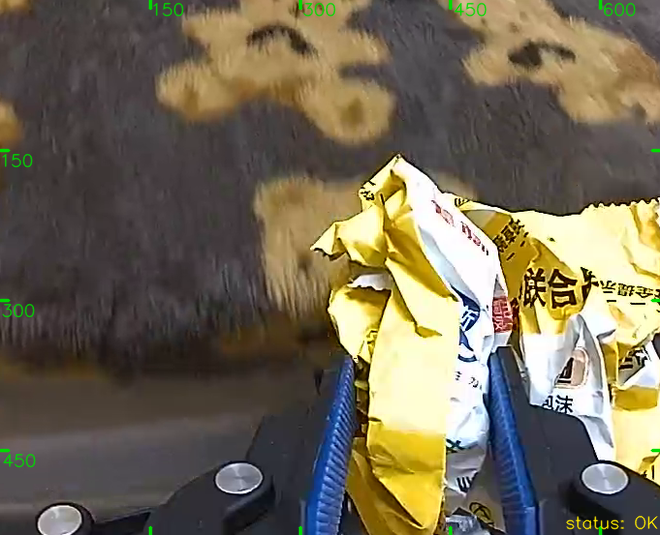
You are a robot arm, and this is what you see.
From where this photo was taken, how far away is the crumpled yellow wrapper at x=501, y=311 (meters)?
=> Close to 0.112m.
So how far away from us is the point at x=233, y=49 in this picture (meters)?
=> Somewhere near 0.251m.
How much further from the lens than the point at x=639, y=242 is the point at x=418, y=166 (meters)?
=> The point at x=418, y=166 is 0.096m farther back.
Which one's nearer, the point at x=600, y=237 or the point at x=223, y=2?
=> The point at x=600, y=237 is closer to the camera.
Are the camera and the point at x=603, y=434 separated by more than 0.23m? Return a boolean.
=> false
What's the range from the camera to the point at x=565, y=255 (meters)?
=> Roughly 0.117m.
